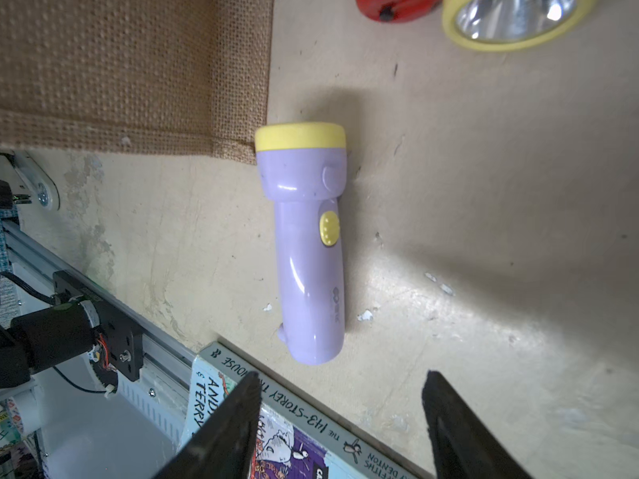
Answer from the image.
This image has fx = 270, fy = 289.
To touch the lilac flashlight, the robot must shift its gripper 1.8 cm to the left, 2.3 cm up and 5.5 cm forward.
